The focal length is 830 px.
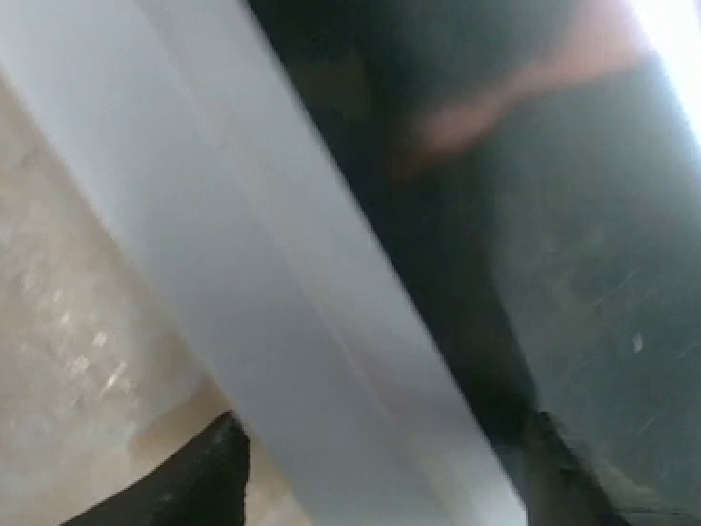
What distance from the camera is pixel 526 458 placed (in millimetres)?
136

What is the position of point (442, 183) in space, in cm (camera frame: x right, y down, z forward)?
(1.5, -1.3, 13.7)

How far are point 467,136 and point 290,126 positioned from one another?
0.094 ft

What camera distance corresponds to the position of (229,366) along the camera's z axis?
145mm

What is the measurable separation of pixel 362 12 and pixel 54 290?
0.226 feet

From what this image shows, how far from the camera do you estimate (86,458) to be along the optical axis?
0.151 m

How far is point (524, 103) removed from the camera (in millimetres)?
134

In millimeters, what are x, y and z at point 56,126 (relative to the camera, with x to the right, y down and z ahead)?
(-46, -21, 134)

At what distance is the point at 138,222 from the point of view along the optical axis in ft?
0.453

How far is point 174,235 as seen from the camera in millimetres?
138

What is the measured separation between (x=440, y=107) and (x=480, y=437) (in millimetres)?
60

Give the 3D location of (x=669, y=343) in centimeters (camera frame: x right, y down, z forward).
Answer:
(5.8, 1.5, 14.7)

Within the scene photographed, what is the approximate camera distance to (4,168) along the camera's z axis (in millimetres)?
136

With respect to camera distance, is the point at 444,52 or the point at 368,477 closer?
the point at 444,52

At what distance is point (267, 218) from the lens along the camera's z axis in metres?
0.137

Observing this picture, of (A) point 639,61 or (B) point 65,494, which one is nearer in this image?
(A) point 639,61

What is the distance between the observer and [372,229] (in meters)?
0.139

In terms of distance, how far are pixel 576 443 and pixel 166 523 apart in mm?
62

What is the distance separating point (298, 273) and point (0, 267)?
0.163 ft

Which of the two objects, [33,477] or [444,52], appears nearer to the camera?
[444,52]

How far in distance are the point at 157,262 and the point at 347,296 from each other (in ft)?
0.107
